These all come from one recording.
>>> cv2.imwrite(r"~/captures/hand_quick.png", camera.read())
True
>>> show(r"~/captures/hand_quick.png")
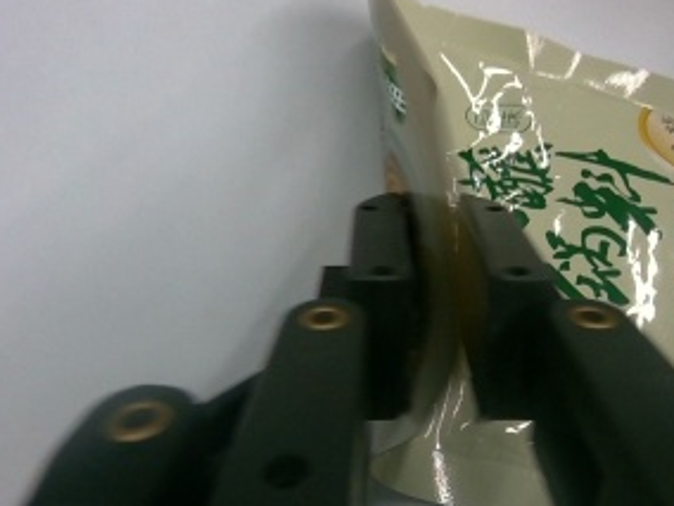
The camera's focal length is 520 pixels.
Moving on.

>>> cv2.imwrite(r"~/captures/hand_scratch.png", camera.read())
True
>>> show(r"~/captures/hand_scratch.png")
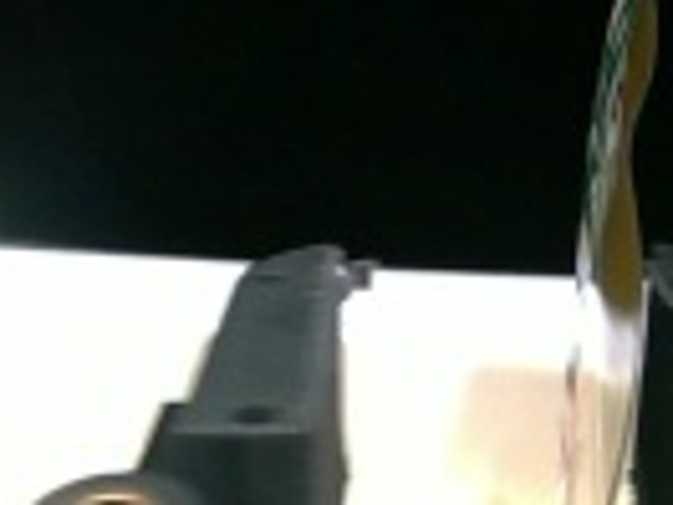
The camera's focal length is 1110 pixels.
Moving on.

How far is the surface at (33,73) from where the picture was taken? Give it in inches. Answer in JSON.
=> {"value_in": 46.4}
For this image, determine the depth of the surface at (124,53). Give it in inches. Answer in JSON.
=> {"value_in": 43.9}
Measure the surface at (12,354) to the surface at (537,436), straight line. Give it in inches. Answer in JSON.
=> {"value_in": 9.9}
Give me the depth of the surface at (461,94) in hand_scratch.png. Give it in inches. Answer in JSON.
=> {"value_in": 38.4}
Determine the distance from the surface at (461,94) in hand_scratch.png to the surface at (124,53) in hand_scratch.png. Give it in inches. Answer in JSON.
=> {"value_in": 13.5}
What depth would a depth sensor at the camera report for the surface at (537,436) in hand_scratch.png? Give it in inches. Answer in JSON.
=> {"value_in": 9.0}
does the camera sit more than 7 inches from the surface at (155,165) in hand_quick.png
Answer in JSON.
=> {"value": false}
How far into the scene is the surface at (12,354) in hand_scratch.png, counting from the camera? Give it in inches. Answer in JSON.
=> {"value_in": 16.6}
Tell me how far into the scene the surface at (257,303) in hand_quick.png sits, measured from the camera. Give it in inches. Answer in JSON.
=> {"value_in": 4.3}
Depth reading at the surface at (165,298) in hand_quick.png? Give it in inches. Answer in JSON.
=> {"value_in": 4.3}
